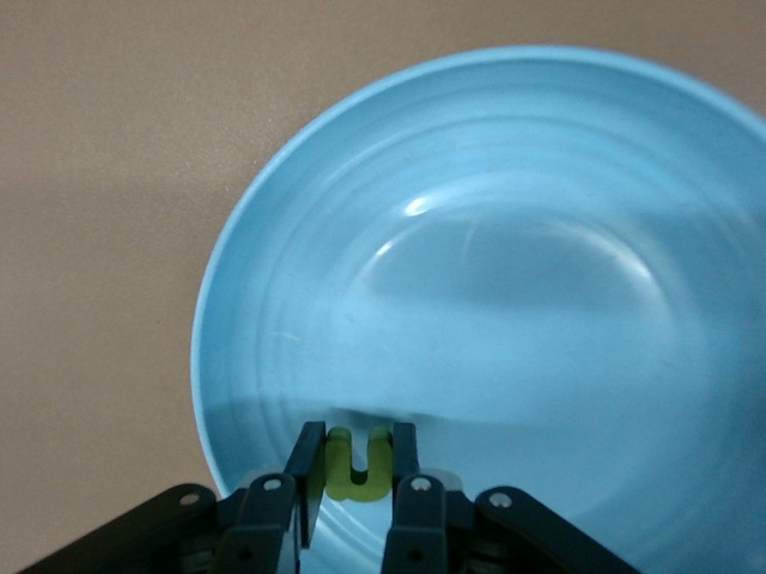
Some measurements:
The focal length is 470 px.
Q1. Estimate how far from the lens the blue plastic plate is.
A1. 0.151 metres or so.

